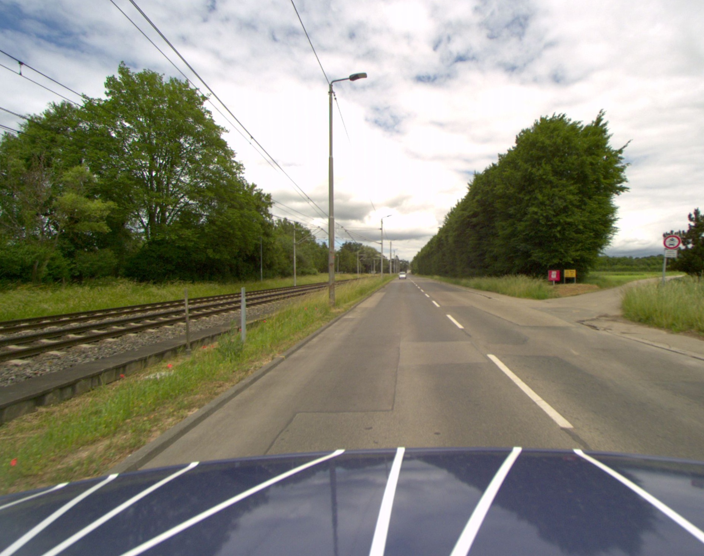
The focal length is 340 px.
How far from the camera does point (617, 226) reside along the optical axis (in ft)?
68.0

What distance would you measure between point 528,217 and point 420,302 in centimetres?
1124

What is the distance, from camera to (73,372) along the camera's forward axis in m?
7.20

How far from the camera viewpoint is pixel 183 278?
1396 inches

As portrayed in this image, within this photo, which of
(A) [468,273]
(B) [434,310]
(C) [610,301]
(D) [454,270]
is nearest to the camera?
(B) [434,310]

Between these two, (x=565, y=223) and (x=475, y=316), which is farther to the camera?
(x=565, y=223)

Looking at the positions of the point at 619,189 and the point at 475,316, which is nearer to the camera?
the point at 475,316

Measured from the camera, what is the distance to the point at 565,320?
10.6 metres

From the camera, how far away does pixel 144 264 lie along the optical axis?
32.2 metres

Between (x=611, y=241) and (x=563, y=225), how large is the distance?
11.1 feet

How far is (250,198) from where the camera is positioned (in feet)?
139

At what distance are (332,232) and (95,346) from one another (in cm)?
755

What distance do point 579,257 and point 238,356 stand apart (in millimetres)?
22389

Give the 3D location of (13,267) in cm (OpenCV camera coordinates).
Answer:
(-1780, -57, 2146)

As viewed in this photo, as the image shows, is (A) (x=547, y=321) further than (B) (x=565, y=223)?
No

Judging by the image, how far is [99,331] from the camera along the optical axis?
11005 mm

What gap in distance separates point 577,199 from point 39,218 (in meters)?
31.8

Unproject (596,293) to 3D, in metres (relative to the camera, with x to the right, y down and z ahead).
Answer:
(14.46, 0.89, 18.35)

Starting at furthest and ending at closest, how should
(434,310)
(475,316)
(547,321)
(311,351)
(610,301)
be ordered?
(610,301) → (434,310) → (475,316) → (547,321) → (311,351)

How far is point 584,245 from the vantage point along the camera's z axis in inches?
814

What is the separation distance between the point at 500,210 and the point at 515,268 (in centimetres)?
501

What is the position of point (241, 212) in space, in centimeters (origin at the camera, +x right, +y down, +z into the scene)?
(-1035, -642, 3549)

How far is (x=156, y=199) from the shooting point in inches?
1123
